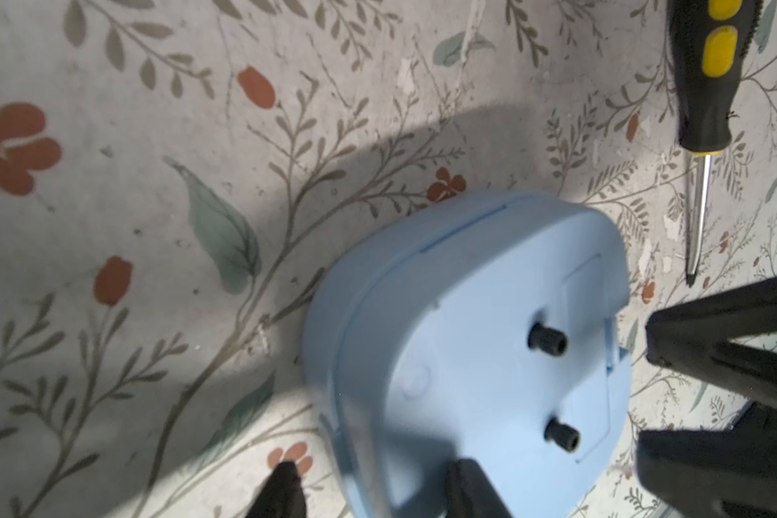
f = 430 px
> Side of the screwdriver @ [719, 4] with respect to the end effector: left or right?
Right.
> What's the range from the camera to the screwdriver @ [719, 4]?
16 cm.
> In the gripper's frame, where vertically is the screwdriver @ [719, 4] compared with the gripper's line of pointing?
Up by 9 cm.
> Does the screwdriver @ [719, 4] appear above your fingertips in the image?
Yes.
